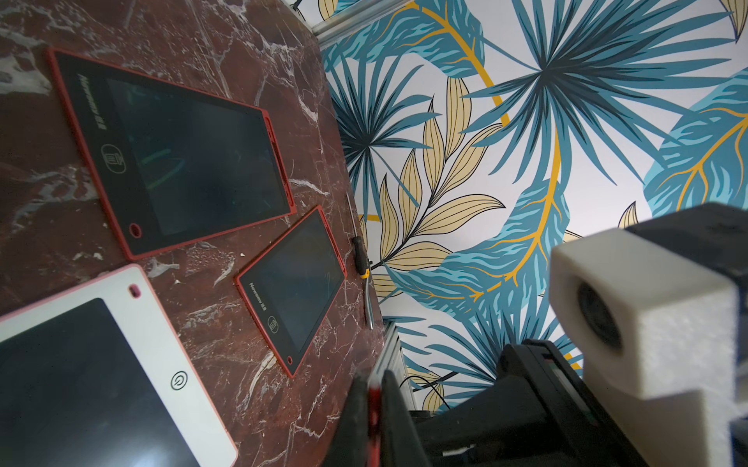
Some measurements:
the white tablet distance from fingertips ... 0.196 meters
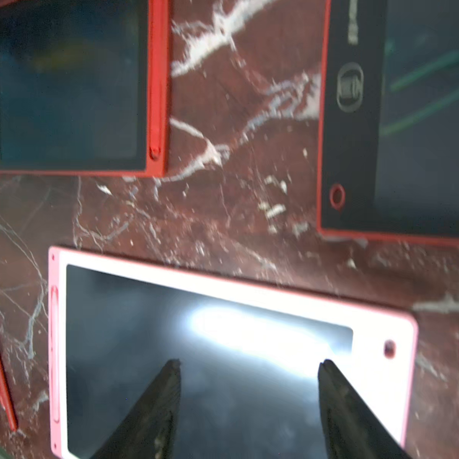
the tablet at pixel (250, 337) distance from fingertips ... 0.070 meters
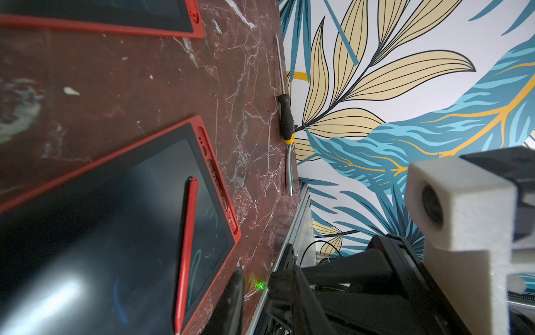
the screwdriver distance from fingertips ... 0.292 meters
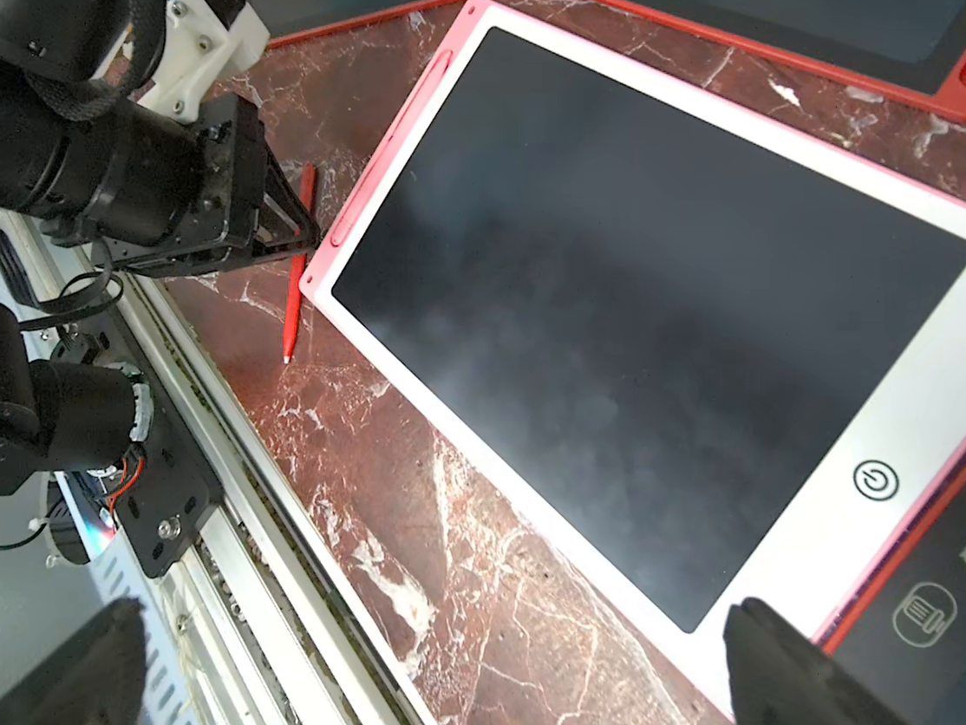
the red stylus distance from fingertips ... 0.309 meters
